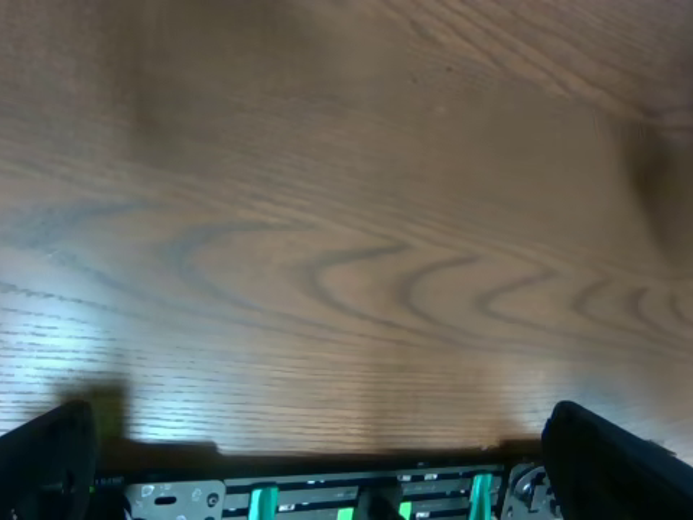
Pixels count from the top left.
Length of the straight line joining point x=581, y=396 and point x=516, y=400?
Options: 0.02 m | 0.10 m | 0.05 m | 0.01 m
0.10 m

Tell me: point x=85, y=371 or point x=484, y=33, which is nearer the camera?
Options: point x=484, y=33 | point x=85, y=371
point x=85, y=371

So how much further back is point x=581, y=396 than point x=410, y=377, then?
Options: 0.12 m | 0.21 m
0.12 m

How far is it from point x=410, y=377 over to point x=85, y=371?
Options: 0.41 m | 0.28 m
0.28 m

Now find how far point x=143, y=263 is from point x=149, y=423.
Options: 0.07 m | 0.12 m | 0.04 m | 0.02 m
0.12 m

